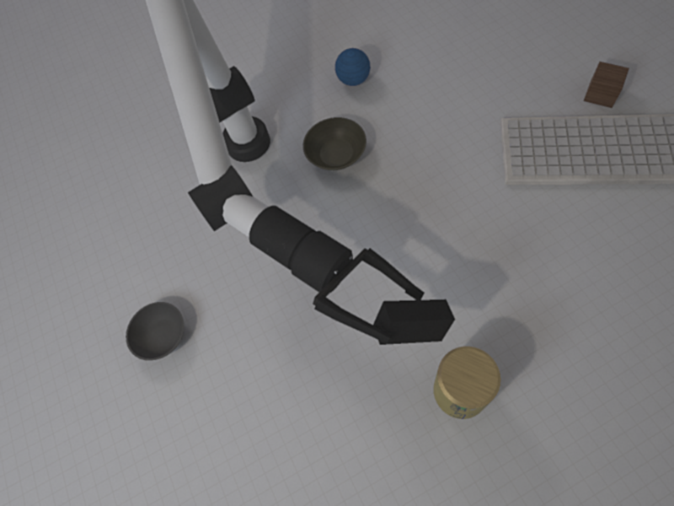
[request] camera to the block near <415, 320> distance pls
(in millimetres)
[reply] Approx. 568 mm.
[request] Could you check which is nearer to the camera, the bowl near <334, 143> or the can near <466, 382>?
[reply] The can.
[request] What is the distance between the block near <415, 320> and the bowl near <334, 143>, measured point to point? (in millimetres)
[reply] Approx. 439 mm.
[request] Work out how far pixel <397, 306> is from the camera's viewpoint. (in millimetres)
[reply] Approx. 578 mm.
